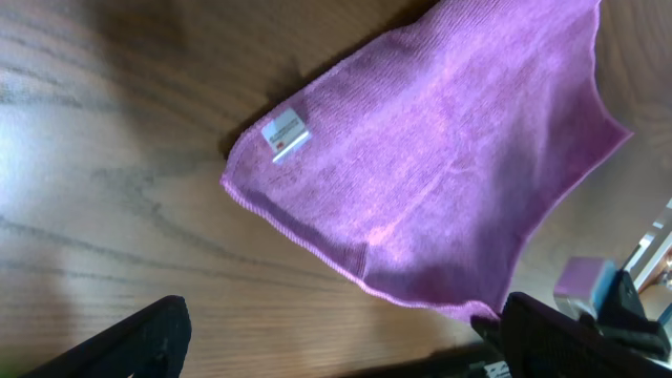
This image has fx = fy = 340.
Prompt: How wide is the white tag at x=286, y=134, for grasping purposes? No need to be exact.
Response: 2 centimeters.

Prompt: If I drew a straight line from the white tag at x=286, y=134 to the fleecy cloth at x=460, y=124, how long would it be? No need to be exact.
Response: 13 centimeters.

